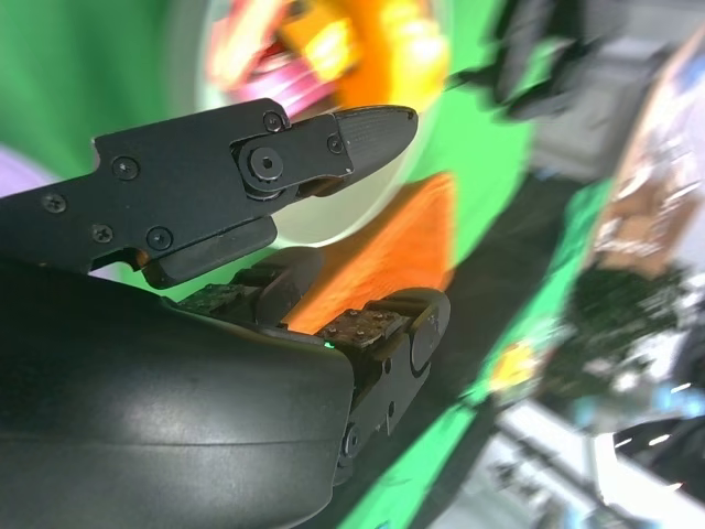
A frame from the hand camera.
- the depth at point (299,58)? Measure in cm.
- Looks like 28.1 cm.
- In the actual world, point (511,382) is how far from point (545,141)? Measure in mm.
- Close to 1541 mm.
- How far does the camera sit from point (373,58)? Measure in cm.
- It's 25.8 cm away.
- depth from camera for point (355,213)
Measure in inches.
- I'd estimate 12.6 in.
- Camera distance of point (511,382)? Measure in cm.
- I'd say 104.7 cm.
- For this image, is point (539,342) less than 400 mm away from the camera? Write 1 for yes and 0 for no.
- 0
